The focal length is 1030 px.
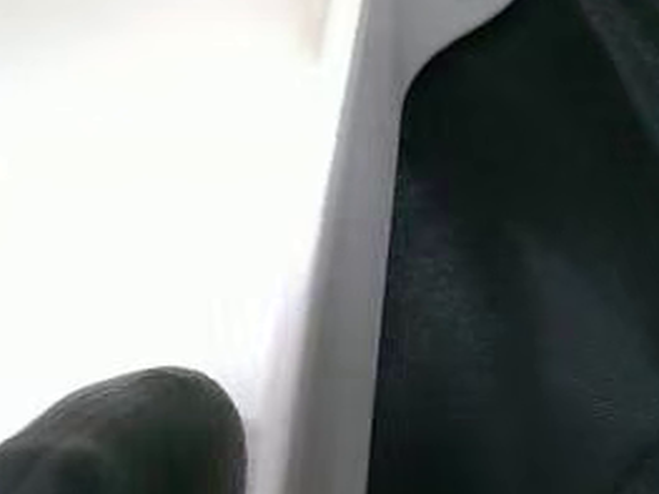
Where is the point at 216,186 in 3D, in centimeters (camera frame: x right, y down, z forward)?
(-1.6, -0.8, 15.1)

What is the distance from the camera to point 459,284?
13.3cm

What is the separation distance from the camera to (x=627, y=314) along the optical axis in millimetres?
122

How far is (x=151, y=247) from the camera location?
0.147m

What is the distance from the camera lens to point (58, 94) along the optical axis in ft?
0.518

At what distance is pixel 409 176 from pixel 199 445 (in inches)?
2.66

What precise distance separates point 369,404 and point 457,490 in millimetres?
22

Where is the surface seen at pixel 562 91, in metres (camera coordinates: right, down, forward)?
(0.034, -0.022, 0.147)

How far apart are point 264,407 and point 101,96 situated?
0.282 feet

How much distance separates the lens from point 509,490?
112 millimetres

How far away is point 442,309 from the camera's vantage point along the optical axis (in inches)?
5.16

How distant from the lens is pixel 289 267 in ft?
0.294

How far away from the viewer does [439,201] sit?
143mm

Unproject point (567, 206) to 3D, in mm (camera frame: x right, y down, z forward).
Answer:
(32, -5, 135)

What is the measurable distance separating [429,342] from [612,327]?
0.075ft

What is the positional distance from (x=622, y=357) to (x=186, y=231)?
0.064 meters

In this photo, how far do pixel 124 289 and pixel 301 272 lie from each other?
60 millimetres

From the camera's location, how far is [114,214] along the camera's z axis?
0.497 feet
